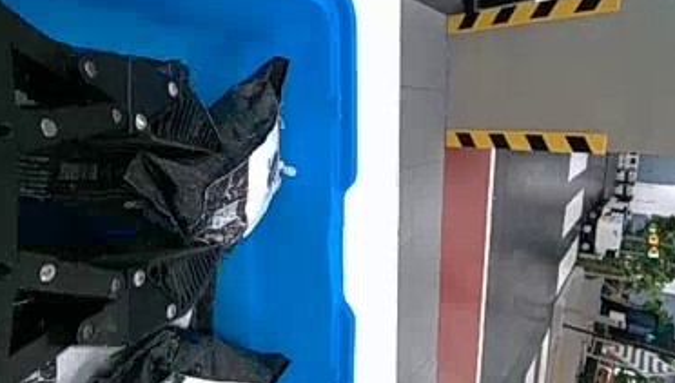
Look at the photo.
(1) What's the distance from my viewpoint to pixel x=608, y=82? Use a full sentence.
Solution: The range from the camera to pixel x=608, y=82 is 68.6 inches.
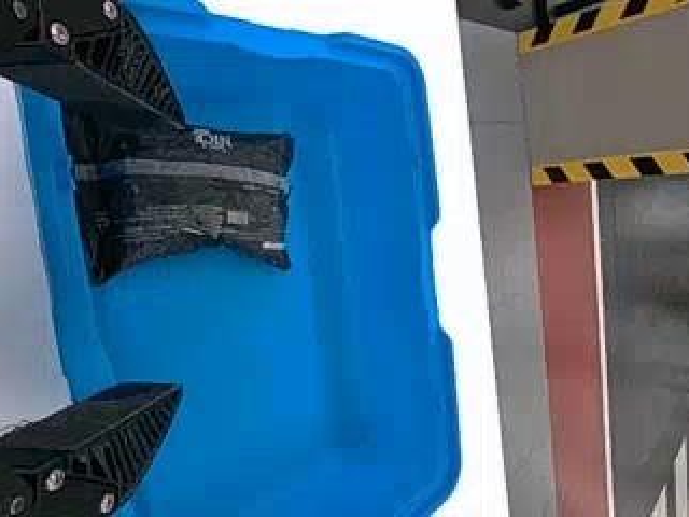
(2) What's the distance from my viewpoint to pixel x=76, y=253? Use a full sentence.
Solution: The range from the camera to pixel x=76, y=253 is 7.4 inches.
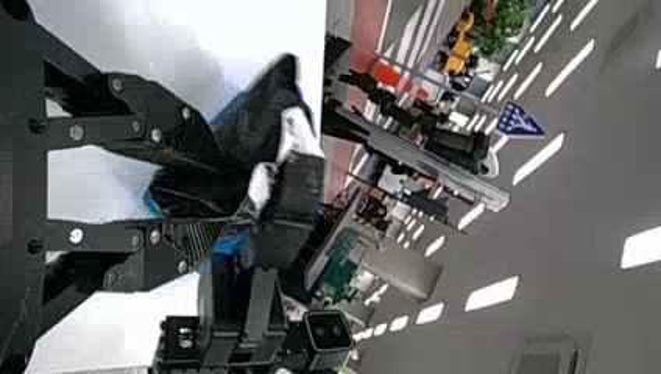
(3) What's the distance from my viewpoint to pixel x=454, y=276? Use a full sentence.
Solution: The range from the camera to pixel x=454, y=276 is 235.7 inches.
